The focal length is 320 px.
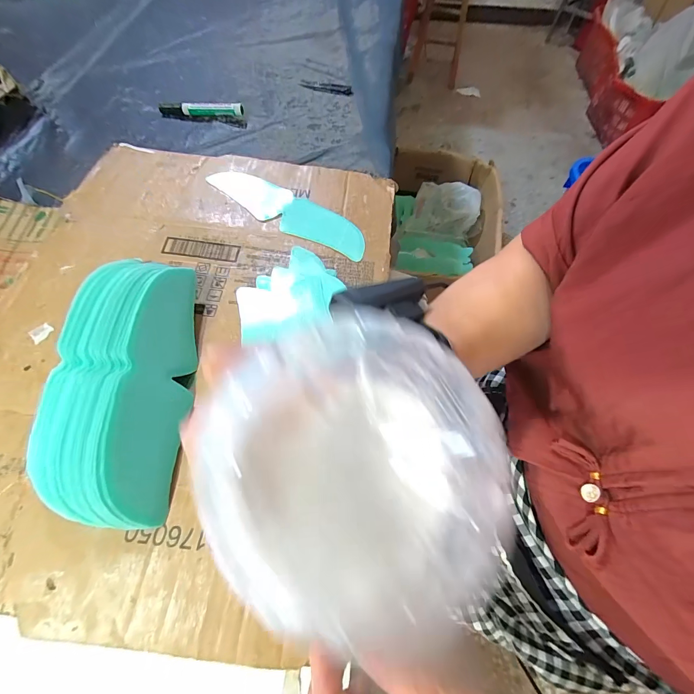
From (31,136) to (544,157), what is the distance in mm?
1865

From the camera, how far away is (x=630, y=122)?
132.6 centimetres

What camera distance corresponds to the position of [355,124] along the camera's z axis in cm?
52.1

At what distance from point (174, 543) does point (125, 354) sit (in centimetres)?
15.9

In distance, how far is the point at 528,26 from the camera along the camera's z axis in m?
1.882

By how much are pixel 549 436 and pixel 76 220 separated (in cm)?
55.7

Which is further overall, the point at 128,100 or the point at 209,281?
the point at 128,100

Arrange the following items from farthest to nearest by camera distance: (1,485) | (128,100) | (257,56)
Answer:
(257,56) → (128,100) → (1,485)

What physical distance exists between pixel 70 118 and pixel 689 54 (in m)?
2.040

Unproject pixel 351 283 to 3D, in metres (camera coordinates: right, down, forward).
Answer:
(0.005, -0.074, 0.374)

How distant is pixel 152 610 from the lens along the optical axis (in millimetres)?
235

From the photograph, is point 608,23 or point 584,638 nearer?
point 584,638

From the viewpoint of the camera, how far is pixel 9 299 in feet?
1.149

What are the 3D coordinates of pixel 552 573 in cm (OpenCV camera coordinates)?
(16.6, 18.2, 25.8)

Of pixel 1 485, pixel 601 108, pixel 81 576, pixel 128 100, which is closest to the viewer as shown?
pixel 81 576

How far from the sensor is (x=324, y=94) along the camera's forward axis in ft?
1.819

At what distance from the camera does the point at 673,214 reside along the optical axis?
0.501ft

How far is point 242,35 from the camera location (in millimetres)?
679

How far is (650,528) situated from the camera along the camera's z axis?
163 mm

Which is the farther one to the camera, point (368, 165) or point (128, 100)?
point (128, 100)

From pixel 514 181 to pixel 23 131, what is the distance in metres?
1.656

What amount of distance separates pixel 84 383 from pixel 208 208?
0.254 meters

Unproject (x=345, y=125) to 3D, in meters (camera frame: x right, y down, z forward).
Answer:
(-0.003, -0.354, 0.511)
